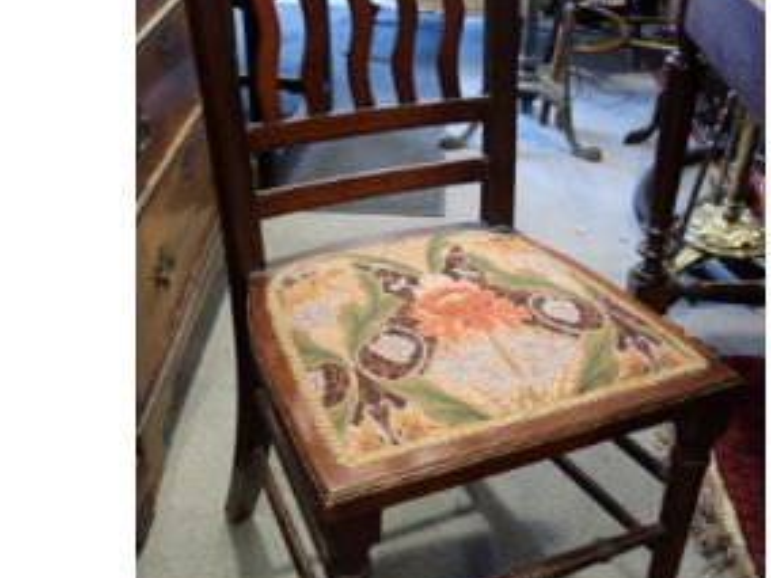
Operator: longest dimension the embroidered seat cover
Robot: 0.434 m
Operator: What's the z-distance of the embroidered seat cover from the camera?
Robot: 1.144 m
